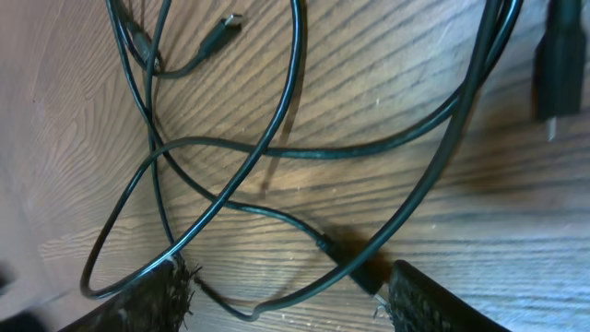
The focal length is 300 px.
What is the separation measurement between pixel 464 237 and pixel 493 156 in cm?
3.4

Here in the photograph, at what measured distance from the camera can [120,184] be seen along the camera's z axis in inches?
11.86

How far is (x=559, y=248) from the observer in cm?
10.1

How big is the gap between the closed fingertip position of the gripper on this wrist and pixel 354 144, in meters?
0.067

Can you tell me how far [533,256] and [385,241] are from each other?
5.2cm

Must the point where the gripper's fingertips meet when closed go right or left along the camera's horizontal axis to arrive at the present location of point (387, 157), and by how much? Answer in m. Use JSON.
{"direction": "right", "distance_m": 0.041}

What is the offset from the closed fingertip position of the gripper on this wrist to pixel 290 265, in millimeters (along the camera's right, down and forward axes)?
(-1, 26, 85)

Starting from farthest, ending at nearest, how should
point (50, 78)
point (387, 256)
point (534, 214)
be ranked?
point (50, 78)
point (387, 256)
point (534, 214)

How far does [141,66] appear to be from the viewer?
0.726 ft

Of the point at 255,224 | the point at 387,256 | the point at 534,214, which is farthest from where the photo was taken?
the point at 255,224

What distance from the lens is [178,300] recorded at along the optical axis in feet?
0.281

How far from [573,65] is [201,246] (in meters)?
0.234

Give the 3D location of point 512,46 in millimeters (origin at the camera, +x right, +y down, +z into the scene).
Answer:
(71, -38, 96)

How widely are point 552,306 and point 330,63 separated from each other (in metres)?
0.126

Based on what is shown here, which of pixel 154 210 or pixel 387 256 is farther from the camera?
pixel 154 210

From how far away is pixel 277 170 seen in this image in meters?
0.169

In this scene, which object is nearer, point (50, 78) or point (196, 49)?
point (196, 49)

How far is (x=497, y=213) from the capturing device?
0.358 ft

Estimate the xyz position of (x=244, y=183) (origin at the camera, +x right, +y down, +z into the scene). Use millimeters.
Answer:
(-30, 12, 188)

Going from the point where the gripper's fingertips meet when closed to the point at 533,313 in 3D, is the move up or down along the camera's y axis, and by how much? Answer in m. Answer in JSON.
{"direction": "down", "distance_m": 0.020}

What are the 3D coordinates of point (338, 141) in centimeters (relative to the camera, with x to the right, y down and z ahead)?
(2.2, -1.1, 14.1)

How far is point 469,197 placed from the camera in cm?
11.3

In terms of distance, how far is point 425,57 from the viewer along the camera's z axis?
111mm

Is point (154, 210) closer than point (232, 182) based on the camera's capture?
No

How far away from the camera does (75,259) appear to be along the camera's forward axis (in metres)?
0.471

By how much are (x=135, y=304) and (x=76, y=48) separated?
321 millimetres

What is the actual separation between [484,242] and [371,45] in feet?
0.292
